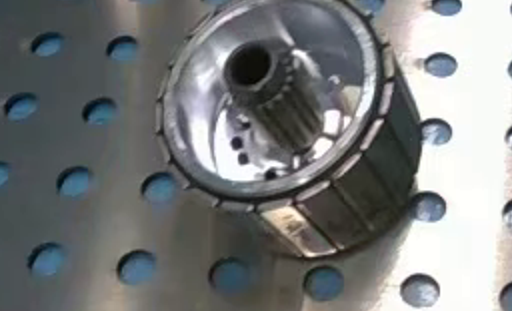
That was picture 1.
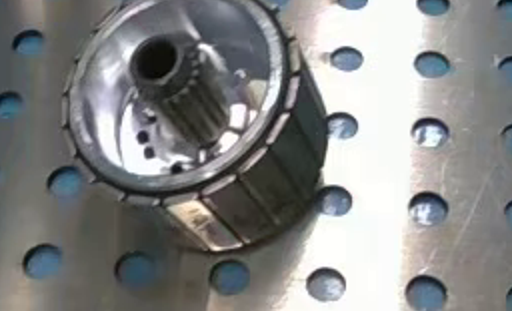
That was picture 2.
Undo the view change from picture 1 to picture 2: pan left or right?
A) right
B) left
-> B
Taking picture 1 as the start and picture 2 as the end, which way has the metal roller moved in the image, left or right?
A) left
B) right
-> A
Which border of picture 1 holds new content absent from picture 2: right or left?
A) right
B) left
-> B
